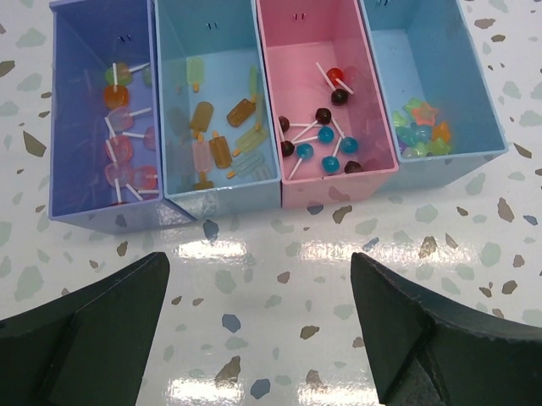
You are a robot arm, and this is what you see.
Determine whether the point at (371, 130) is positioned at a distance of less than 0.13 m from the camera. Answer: no
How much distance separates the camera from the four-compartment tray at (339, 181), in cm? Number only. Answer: 21.5
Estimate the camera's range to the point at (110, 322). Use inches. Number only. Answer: 3.8
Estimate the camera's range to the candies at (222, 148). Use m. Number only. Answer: 0.282
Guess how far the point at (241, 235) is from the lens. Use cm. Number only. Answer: 26.9
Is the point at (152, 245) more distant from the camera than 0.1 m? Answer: yes
